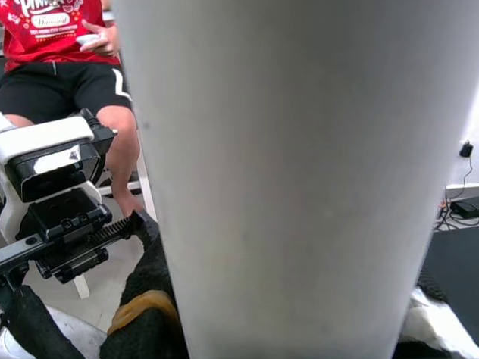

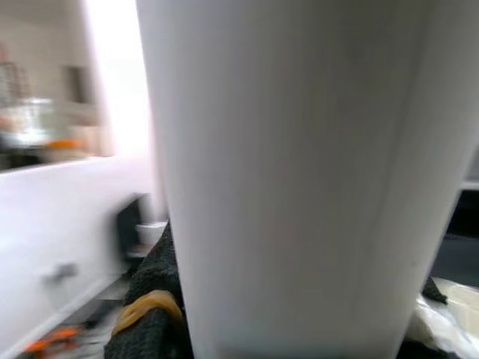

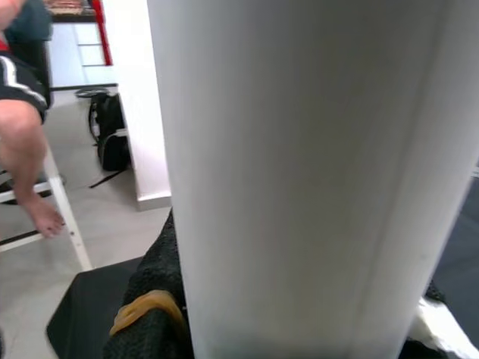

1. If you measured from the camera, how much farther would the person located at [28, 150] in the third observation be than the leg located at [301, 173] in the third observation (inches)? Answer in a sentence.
The distance from the camera to the person located at [28, 150] in the third observation minus the distance to the leg located at [301, 173] in the third observation comes out to 32.8 inches.
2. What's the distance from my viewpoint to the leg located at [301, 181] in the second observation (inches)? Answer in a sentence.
The estimated depth of the leg located at [301, 181] in the second observation from the camera is 1.9 inches.
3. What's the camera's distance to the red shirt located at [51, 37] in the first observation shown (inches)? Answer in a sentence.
The range from the camera to the red shirt located at [51, 37] in the first observation shown is 37.1 inches.
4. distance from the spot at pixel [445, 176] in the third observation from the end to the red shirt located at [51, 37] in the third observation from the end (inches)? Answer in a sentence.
The distance of the spot at pixel [445, 176] in the third observation from the end from the red shirt located at [51, 37] in the third observation from the end is about 46.0 inches.
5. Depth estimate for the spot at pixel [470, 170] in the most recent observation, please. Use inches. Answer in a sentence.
From where the picture was taken, the spot at pixel [470, 170] in the most recent observation is about 1.7 inches away.
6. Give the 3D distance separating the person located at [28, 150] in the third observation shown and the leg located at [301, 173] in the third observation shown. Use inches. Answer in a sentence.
The person located at [28, 150] in the third observation shown and the leg located at [301, 173] in the third observation shown sit about 40.7 inches from each other.
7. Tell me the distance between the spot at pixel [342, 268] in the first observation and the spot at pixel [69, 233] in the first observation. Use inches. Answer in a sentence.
The actual distance between the spot at pixel [342, 268] in the first observation and the spot at pixel [69, 233] in the first observation is close to 6.6 inches.
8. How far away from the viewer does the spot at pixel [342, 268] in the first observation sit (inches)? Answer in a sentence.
Seen from the camera, the spot at pixel [342, 268] in the first observation lies at a depth of 2.1 inches.
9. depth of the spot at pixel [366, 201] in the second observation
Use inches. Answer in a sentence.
The image puts the spot at pixel [366, 201] in the second observation at a depth of 1.9 inches.
